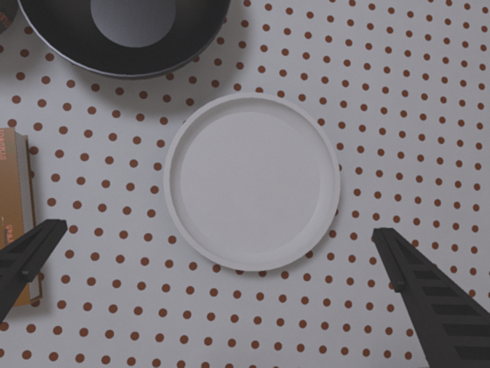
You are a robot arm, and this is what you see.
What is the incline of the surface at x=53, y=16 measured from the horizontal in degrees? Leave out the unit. 42
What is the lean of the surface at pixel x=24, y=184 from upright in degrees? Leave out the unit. 0
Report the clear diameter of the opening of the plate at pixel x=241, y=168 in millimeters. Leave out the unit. 144
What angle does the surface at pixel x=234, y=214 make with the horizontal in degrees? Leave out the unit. 0
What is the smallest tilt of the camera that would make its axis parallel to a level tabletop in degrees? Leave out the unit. 79
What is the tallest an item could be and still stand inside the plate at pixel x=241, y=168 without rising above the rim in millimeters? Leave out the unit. 13
